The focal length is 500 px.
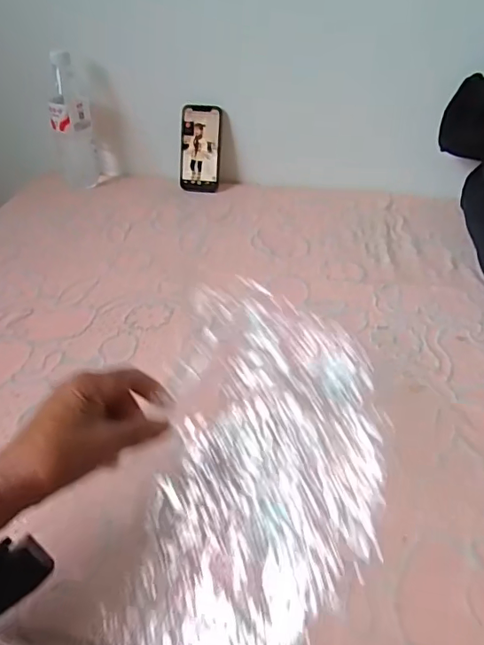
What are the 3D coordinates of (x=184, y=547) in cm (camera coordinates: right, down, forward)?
(-4.1, 16.0, 35.2)

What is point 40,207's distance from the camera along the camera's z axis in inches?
33.21

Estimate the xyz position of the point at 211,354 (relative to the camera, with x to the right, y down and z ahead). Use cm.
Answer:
(-2.2, 2.3, 35.9)

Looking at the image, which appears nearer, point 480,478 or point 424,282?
point 480,478

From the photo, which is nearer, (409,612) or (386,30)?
(409,612)

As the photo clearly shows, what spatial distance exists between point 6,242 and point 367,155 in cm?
73.2

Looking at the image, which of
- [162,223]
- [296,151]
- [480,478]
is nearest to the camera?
[480,478]

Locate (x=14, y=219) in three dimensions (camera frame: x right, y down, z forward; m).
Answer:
(-0.369, -0.168, 0.804)

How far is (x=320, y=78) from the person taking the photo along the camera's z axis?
1023mm

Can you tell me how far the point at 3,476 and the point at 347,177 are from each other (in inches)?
37.84

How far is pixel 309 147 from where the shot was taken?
3.559 ft

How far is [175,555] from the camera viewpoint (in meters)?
0.35

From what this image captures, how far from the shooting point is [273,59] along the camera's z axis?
1.01 metres

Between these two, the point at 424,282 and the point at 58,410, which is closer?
the point at 58,410

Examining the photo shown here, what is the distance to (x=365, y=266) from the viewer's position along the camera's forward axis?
28.07 inches

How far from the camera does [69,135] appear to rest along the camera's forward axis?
0.86 metres

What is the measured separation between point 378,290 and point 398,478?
11.67 inches

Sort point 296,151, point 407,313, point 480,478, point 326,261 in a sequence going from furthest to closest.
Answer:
point 296,151 → point 326,261 → point 407,313 → point 480,478

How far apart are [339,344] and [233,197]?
59.7 centimetres

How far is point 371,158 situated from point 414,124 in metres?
0.10

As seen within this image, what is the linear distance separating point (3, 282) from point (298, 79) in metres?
0.72

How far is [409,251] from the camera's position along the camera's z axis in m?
0.75

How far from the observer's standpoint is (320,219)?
0.83m
